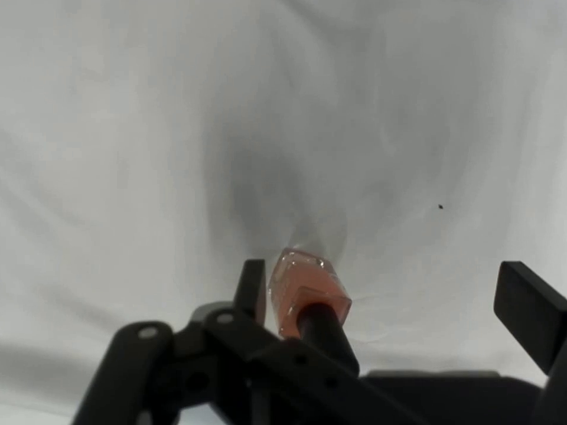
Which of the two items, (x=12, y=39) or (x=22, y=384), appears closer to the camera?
(x=12, y=39)

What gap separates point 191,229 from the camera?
0.705ft

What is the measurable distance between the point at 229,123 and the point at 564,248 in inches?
8.26

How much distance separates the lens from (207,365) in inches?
4.45

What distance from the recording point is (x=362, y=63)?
200mm

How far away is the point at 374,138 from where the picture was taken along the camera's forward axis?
0.698 feet

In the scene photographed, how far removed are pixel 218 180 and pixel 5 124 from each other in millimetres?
91

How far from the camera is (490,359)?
0.274 meters

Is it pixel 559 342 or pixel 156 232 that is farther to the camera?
pixel 156 232

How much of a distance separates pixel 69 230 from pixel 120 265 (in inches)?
1.12

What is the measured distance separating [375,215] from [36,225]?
0.537 feet

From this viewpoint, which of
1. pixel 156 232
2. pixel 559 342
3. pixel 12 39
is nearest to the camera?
pixel 559 342

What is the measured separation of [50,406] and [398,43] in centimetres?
25.5

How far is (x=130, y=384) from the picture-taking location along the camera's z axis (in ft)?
0.296

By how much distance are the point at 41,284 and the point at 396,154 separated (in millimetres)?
185

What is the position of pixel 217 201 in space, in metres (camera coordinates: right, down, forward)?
(-0.032, -0.005, 0.212)

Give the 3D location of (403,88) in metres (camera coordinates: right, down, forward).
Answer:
(0.058, -0.060, 0.207)

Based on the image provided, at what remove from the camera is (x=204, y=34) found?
18.7 centimetres

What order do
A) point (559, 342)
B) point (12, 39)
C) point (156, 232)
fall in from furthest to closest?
1. point (156, 232)
2. point (12, 39)
3. point (559, 342)

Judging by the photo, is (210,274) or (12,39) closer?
(12,39)

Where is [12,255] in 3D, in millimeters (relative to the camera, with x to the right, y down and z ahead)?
(-126, 20, 207)

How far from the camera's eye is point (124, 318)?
22.5 cm

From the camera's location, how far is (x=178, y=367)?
11.0cm
